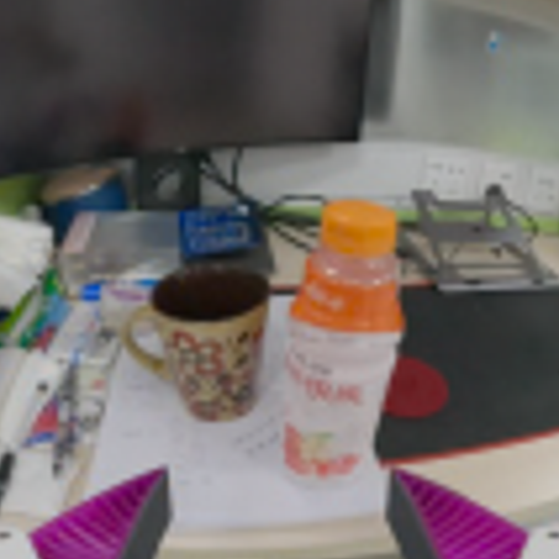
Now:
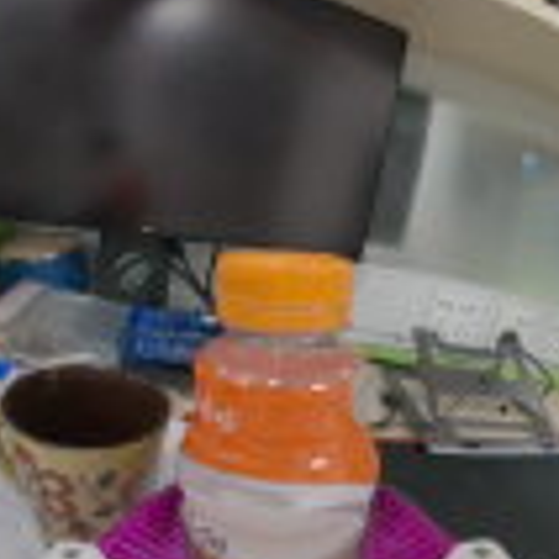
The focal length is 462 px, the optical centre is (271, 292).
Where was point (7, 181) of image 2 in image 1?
[54, 137]
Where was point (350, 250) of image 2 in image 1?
[348, 133]
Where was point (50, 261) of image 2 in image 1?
[94, 191]
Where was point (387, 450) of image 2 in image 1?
[407, 293]
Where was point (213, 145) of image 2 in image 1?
[223, 68]
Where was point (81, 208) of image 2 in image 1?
[123, 143]
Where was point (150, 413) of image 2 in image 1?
[249, 290]
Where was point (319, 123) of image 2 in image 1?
[308, 35]
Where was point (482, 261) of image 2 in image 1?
[462, 126]
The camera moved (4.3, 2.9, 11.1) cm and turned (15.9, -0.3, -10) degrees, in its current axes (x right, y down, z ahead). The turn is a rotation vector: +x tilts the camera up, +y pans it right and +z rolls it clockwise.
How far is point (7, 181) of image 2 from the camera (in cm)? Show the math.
In image 1: (54, 137)
Lens distortion: too large to triangulate
Depth by eye ≈ 42.1 cm
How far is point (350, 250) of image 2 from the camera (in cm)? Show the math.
In image 1: (348, 133)
Lens distortion: too large to triangulate
Depth by eye ≈ 58.9 cm
